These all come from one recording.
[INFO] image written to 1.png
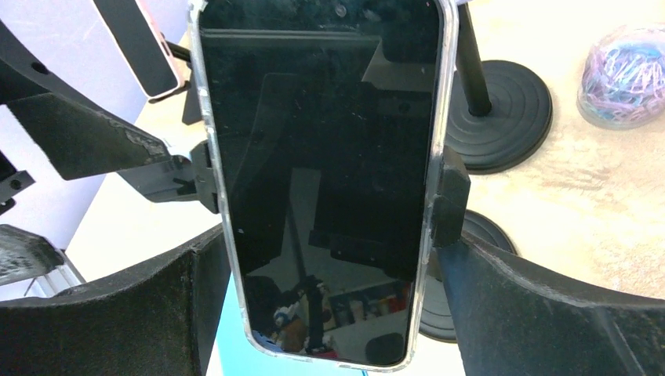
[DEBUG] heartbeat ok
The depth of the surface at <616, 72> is 9.5 inches.
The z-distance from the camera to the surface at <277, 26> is 3.6 inches.
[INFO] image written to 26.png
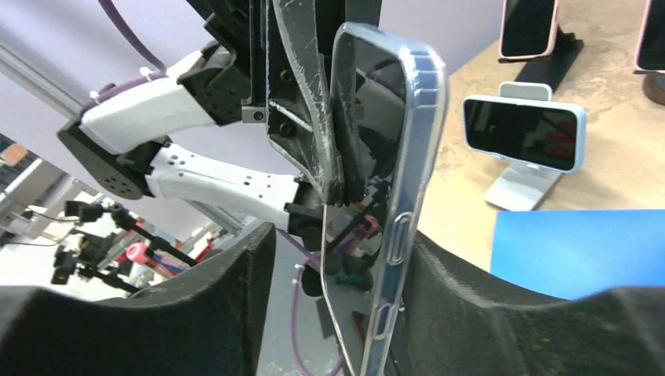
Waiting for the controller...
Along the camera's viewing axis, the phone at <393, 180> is 4.0 inches out.
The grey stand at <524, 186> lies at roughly 17.1 inches from the camera.
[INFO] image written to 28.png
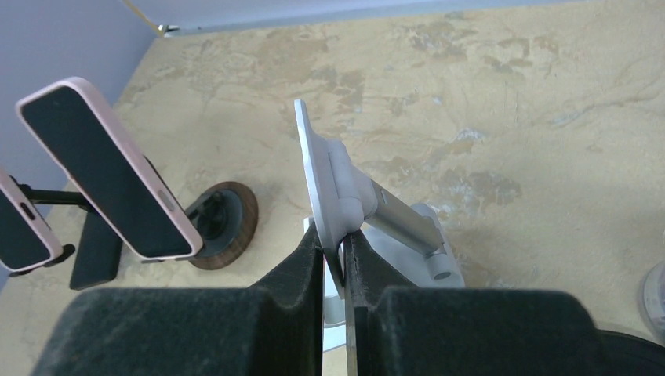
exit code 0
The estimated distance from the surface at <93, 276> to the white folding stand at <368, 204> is 15.5 inches.
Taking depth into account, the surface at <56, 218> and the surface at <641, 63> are 27.0 inches apart.
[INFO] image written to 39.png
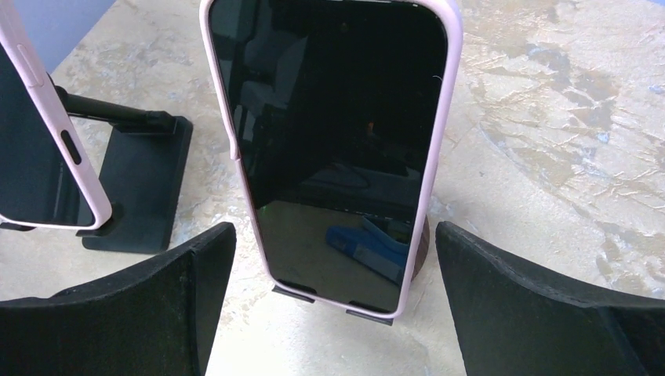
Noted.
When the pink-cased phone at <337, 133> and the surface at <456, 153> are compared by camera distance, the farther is the surface at <456, 153>.
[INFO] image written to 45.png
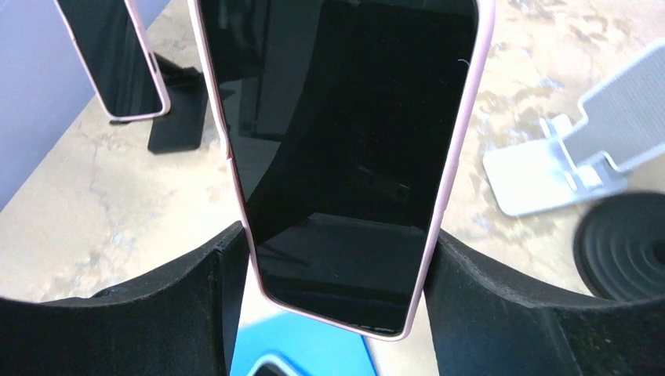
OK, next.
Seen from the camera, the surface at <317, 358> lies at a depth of 11.6 inches.
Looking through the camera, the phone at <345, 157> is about 4.2 inches away.
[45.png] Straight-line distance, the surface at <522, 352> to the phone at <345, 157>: 2.7 inches.
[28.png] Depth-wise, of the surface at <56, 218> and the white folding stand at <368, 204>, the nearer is the white folding stand at <368, 204>.
